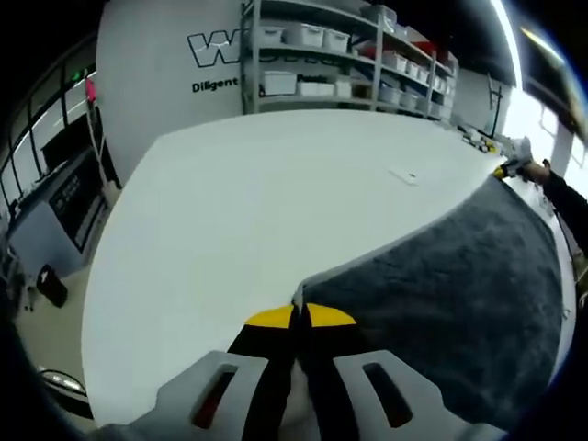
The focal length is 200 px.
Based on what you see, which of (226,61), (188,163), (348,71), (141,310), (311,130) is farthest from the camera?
(348,71)

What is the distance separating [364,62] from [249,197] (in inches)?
125.10

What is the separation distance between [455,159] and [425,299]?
0.529 metres

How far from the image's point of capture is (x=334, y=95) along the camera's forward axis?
2.070 meters

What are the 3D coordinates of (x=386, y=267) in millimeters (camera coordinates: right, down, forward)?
(69, 37, 138)

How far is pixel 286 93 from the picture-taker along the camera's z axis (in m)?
1.805

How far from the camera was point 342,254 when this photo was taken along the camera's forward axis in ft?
0.527

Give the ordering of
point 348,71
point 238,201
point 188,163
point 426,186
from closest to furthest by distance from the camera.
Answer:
point 238,201, point 426,186, point 188,163, point 348,71

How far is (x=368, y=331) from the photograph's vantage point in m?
0.099

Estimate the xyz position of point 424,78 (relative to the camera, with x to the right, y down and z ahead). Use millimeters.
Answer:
(2150, -2414, 2124)

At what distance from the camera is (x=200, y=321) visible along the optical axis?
11.1cm

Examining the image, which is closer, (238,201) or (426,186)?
(238,201)

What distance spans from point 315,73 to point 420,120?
5.916ft

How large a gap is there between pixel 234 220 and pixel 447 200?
300 mm

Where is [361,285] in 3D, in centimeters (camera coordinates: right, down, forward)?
(4.4, 4.5, 12.6)

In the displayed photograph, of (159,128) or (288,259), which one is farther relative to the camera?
(159,128)

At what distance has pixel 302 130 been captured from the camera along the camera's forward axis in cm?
44.7

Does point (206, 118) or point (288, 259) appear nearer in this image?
point (288, 259)

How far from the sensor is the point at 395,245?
0.156m

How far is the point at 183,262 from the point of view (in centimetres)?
14.8

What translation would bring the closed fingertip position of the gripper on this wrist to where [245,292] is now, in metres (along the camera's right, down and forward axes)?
(-0.035, 0.002, 0.008)

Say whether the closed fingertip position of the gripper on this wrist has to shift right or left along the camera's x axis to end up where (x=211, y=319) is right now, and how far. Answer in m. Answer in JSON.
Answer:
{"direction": "left", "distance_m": 0.057}

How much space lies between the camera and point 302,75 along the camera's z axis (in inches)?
80.13

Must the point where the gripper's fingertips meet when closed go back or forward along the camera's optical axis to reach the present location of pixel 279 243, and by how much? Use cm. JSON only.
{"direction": "forward", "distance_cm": 4.6}

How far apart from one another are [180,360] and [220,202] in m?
0.172

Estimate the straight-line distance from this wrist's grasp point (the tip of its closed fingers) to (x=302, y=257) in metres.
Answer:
0.040

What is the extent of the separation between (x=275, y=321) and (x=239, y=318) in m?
0.041
